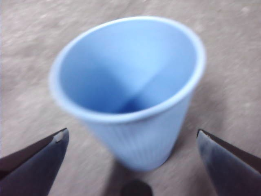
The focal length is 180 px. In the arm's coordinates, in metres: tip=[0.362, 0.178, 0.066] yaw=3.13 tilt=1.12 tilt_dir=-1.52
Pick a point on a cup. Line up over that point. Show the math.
Cup: at (130, 94)
Where the gripper would land: (139, 163)
Gap right in the image ≈ -0.005 m
Gap up in the image ≈ 0.048 m
Image right, in the arm's axes = (cos(yaw), sin(yaw)) = (cos(3.13), sin(3.13)) = (-1.000, 0.012)
Image up, in the arm's axes = (-sin(yaw), cos(yaw)) = (-0.012, -1.000)
Move = gap right · image right + gap up · image up = -0.005 · (-1.000, 0.012) + 0.048 · (-0.012, -1.000) = (0.004, -0.048) m
Goal = tip + move = (0.362, 0.178) + (0.004, -0.048) = (0.366, 0.130) m
Length of the move = √(0.004² + (-0.048)²) = 0.048 m
Lined up before the move (within 0.02 m)? 0.048 ≥ 0.02, so no
